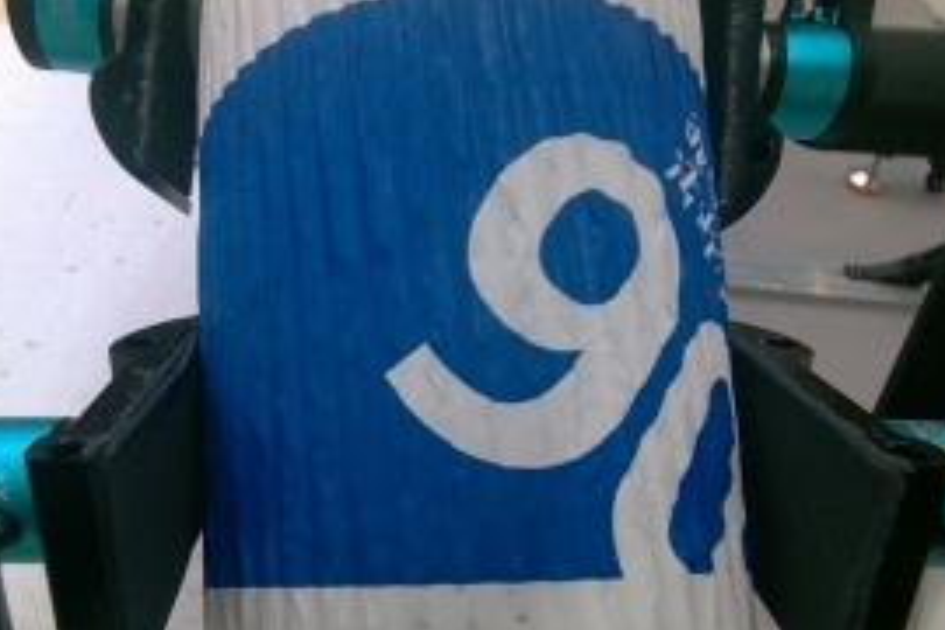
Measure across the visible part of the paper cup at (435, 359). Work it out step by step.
Real span: about 5.5 cm
Edges: (204, 363), (725, 356)
Apparent span = sqrt((725 - 204)^2 + (363 - 356)^2) = 521 px
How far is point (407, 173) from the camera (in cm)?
7.1
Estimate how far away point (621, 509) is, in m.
0.068
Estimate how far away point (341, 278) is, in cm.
7.1
